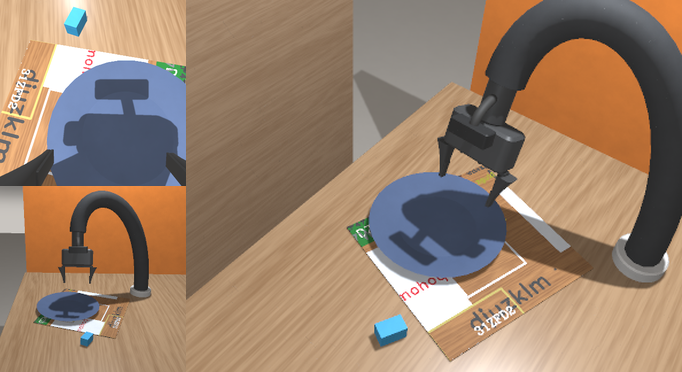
> How far away from the viewer does the plate @ x=128, y=127 sit? Answer in a sentence.
In camera coordinates, the plate @ x=128, y=127 has a depth of 208 millimeters.
> I'm trying to tell which is farther from the camera, the spot at pixel x=68, y=131 or the spot at pixel x=43, y=29. Answer in a sentence.
When the spot at pixel x=68, y=131 and the spot at pixel x=43, y=29 are compared by camera distance, the farther is the spot at pixel x=43, y=29.
> So how far away from us is the spot at pixel x=31, y=33 in this picture? Answer in a sentence.
The distance between the camera and the spot at pixel x=31, y=33 comes out to 277 millimeters.
> Give me the direct distance from the block @ x=75, y=21 to the spot at pixel x=20, y=110. Answer in a sentence.
The distance of the block @ x=75, y=21 from the spot at pixel x=20, y=110 is about 182 millimeters.
> How big is the depth gap between the spot at pixel x=109, y=8 and the spot at pixel x=17, y=163? Answer in a sentence.
The front-to-back separation from the spot at pixel x=17, y=163 back to the spot at pixel x=109, y=8 is 67 millimeters.
> What distance separates the block @ x=75, y=21 from the camera? Answer in a sentence.
The block @ x=75, y=21 has a depth from the camera of 246 millimeters.
> What's the camera's distance to the spot at pixel x=124, y=163? Answer in a sentence.
From the lens, the spot at pixel x=124, y=163 is about 195 millimeters away.
> From this vantage point, how far off is the spot at pixel x=20, y=110? Answer in a sentence.
Measured from the camera, the spot at pixel x=20, y=110 is 233 millimeters away.
